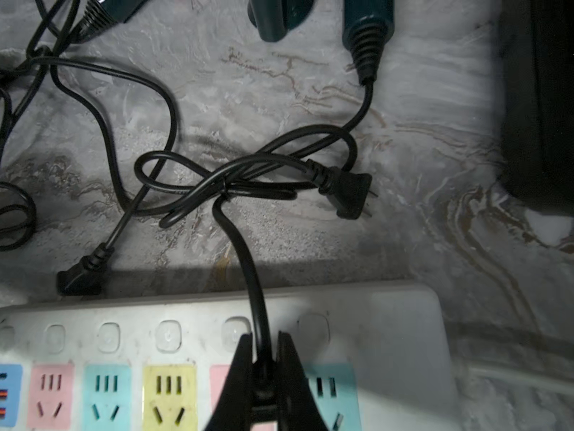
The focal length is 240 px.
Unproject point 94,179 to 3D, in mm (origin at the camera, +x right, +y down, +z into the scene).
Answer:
(-166, -29, 193)

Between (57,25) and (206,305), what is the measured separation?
1.047ft

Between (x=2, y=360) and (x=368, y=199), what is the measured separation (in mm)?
239

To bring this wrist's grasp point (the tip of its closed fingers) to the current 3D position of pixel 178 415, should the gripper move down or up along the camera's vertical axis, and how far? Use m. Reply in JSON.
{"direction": "down", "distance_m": 0.044}

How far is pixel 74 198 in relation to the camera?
193mm

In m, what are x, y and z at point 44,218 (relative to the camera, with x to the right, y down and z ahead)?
(-0.213, 0.003, 0.194)

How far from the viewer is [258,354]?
0.287 ft

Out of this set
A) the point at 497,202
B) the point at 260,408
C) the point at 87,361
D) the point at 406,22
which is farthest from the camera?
the point at 406,22

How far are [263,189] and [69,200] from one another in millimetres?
175

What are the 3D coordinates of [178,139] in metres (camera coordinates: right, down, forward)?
(-0.088, -0.057, 0.188)

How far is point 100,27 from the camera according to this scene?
0.210 m

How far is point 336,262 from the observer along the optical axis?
0.158 metres

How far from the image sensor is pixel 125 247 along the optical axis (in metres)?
0.179

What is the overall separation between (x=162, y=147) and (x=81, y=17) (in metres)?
0.177

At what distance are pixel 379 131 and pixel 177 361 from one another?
6.99 inches

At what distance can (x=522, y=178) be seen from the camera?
0.130m

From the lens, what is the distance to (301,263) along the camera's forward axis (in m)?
0.160

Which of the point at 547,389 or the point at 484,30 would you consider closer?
the point at 547,389

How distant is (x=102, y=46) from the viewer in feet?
0.710

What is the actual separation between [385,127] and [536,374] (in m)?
0.150

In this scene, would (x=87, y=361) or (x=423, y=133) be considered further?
(x=423, y=133)

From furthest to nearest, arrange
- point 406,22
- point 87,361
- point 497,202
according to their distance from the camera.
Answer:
1. point 406,22
2. point 497,202
3. point 87,361

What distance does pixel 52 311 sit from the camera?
132 mm

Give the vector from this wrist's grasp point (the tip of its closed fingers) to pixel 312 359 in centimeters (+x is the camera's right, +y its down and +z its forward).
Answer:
(1.9, 1.5, 2.1)

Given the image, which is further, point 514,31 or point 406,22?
point 406,22

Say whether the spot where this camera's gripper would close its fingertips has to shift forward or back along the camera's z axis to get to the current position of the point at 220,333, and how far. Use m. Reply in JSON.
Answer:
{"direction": "forward", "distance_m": 0.027}

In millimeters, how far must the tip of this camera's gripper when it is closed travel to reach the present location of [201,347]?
47
